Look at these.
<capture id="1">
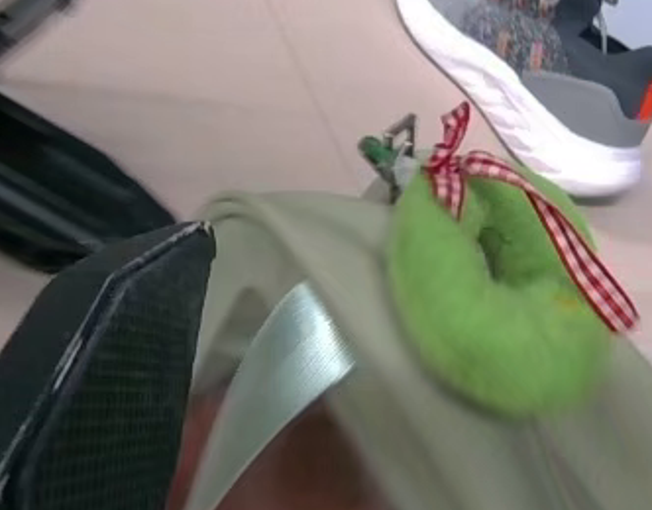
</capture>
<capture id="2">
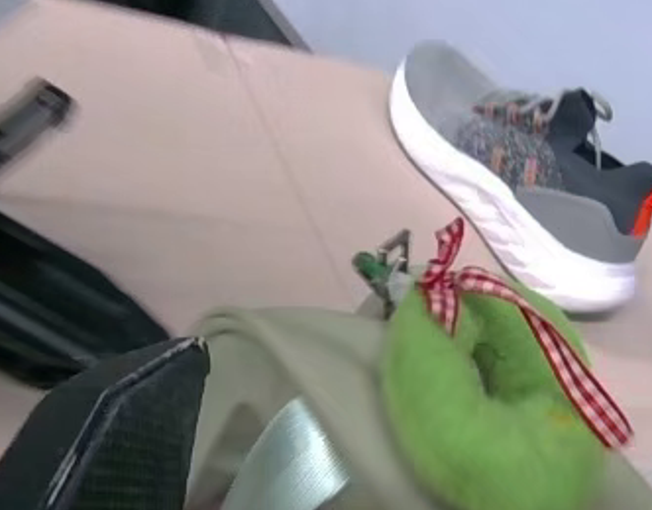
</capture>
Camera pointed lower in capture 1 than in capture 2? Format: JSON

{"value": "yes"}

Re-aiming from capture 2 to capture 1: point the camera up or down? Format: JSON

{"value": "down"}

